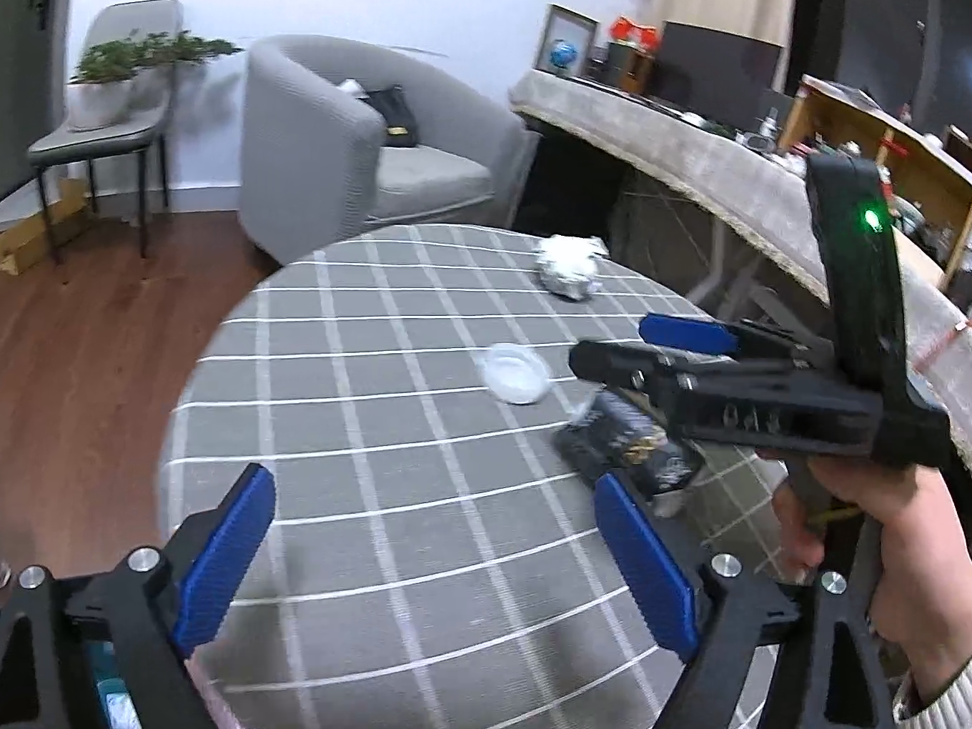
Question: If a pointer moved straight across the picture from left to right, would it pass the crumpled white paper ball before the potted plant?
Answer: No.

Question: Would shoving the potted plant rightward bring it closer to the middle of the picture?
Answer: Yes.

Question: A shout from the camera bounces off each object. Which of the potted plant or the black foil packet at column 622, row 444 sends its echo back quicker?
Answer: The black foil packet.

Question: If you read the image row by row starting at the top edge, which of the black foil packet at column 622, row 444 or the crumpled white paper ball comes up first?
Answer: The crumpled white paper ball.

